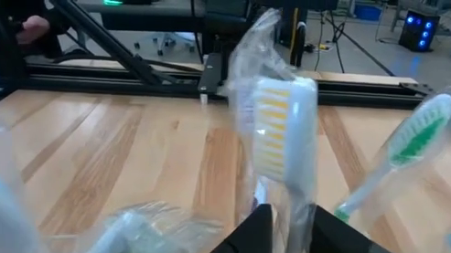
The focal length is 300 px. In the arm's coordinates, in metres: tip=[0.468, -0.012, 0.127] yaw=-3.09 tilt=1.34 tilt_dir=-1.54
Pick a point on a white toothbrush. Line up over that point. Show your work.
White toothbrush: pixel (285, 99)
Going straight down, the gripper lands at: (289, 215)
Gap right in the image ≈ -0.004 m
Gap up in the image ≈ 0.017 m
Image right, in the arm's axes = (cos(yaw), sin(yaw)) = (cos(-3.09), sin(-3.09)) = (-0.999, -0.052)
Image up, in the arm's axes = (-sin(yaw), cos(yaw)) = (0.052, -0.999)
Move = gap right * image right + gap up * image up = -0.004 * (-0.999, -0.052) + 0.017 * (0.052, -0.999) = (0.005, -0.017) m
Target = tip + move = (0.468, -0.012) + (0.005, -0.017) = (0.473, -0.029) m
Length of the move = sqrt(0.005^2 + (-0.017)^2) = 0.018 m
Lined up to begin with (within 0.02 m)? 0.018 < 0.02, so yes
